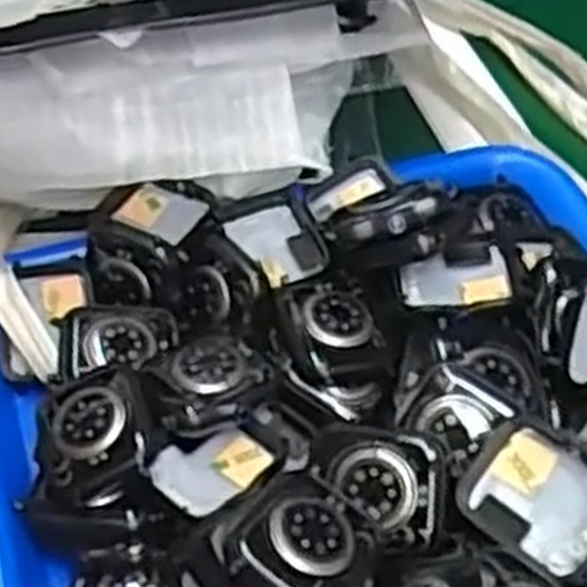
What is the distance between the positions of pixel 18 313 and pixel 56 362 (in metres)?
0.028

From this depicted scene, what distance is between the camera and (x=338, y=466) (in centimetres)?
35.0

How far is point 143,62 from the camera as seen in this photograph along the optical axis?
1.274 ft

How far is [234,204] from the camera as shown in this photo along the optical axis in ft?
1.408

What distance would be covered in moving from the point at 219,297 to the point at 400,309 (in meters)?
0.064

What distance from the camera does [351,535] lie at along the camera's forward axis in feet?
1.095

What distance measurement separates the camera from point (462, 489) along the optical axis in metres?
0.350

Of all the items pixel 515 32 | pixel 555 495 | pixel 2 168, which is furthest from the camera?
pixel 515 32

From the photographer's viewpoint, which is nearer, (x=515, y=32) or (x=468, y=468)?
(x=468, y=468)

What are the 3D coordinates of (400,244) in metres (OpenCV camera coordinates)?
(0.037, -0.017, 0.395)

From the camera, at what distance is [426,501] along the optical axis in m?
0.348

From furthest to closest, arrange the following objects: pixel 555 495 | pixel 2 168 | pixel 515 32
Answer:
pixel 515 32 → pixel 2 168 → pixel 555 495

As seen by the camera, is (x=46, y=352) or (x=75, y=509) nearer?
(x=75, y=509)

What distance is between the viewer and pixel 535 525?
1.133 ft

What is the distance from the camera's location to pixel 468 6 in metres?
0.543

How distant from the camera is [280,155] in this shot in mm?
413

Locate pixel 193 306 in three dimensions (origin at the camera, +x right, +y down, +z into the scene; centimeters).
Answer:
(-3.7, 0.5, 41.0)

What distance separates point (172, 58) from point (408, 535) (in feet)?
0.580

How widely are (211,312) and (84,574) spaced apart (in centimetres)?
10.2

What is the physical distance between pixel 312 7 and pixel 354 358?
125mm

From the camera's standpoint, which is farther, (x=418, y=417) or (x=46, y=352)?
(x=46, y=352)

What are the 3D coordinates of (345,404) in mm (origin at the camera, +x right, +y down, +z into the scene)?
(17, 37, 390)

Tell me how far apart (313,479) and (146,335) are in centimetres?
8.9
